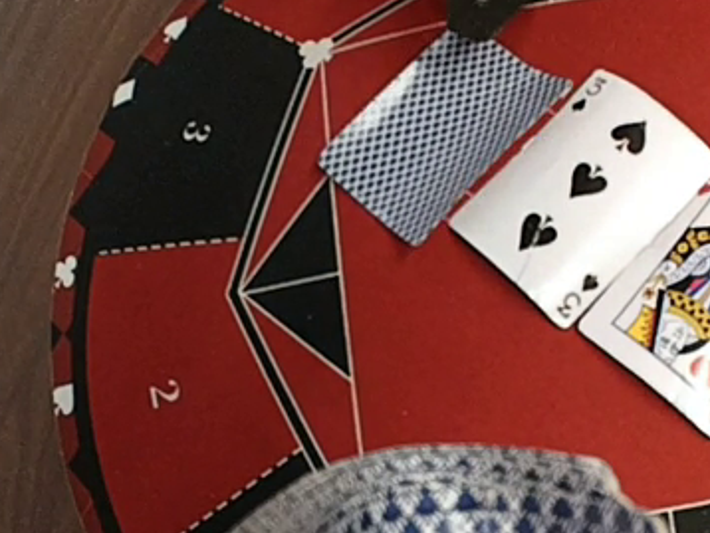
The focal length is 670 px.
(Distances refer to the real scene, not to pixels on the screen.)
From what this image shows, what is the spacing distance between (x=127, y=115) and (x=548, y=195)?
0.206m

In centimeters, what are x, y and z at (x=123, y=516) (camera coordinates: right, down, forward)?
(-9.6, 9.9, 24.8)

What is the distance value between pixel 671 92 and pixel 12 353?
31.4 centimetres

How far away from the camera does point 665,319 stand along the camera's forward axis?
200 millimetres

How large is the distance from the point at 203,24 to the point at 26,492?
0.779 ft

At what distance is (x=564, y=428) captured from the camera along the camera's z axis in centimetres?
20.5

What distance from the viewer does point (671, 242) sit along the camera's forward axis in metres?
0.207

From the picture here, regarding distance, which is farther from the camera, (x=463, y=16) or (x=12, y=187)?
(x=12, y=187)

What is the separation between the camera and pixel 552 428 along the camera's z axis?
206mm

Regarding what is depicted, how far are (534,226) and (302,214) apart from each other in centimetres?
9.1

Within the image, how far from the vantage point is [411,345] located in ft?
0.755

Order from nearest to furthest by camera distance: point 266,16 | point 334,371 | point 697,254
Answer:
point 697,254 → point 334,371 → point 266,16

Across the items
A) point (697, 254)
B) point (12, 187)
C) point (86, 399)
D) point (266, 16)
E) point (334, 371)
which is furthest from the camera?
point (12, 187)

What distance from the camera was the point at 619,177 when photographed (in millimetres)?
215

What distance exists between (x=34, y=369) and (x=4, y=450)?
4.3 cm

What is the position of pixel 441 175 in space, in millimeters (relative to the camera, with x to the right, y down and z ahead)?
(31, -34, 243)

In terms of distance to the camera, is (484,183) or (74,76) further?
(74,76)

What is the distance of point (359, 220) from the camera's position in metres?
0.252

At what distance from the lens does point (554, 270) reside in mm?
215

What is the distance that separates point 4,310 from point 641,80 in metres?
0.309

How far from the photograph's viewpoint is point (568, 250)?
0.215 metres

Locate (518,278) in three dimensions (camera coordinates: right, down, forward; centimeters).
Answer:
(5.5, 0.4, 21.9)

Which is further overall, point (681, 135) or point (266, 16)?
point (266, 16)
